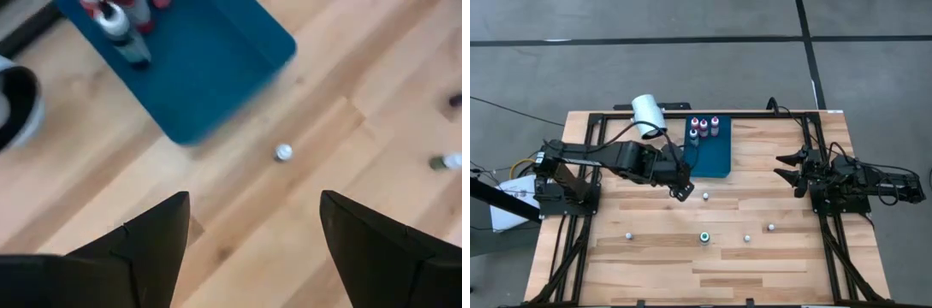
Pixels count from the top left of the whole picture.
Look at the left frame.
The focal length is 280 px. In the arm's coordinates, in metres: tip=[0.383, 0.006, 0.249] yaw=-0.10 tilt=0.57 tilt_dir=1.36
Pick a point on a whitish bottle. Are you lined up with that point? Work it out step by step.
Whitish bottle: at (283, 152)
Going straight down, the gripper lands at: (226, 213)
Gap right in the picture ≈ 0.066 m
Gap up in the picture ≈ 0.072 m
Picture right, in the arm's axes = (cos(yaw), sin(yaw)) = (cos(-0.10), sin(-0.10)) = (0.995, -0.100)
Picture up, in the arm's axes = (-sin(yaw), cos(yaw)) = (0.100, 0.995)
Move = gap right × picture right + gap up × picture up = 0.066 × (0.995, -0.100) + 0.072 × (0.100, 0.995) = (0.073, 0.065) m
Goal = tip + move = (0.383, 0.006) + (0.073, 0.065) = (0.456, 0.071) m
Distance to move = √(0.073² + 0.065²) = 0.098 m
Lined up (within 0.02 m)? 0.098 ≥ 0.02, so no
